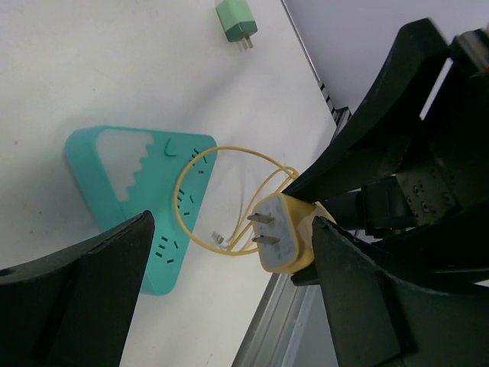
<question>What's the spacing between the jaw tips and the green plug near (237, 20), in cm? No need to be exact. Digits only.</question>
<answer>31</answer>
